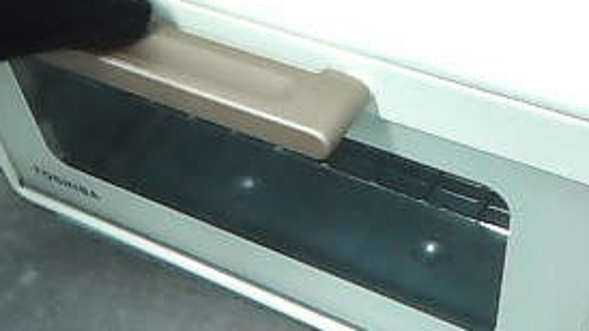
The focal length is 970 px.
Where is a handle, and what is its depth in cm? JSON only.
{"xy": [293, 108], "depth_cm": 29.1}
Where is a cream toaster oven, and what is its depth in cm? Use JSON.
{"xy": [512, 87], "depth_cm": 26.6}
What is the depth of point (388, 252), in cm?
46.2
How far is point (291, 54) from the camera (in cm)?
30.3
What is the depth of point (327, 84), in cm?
29.5
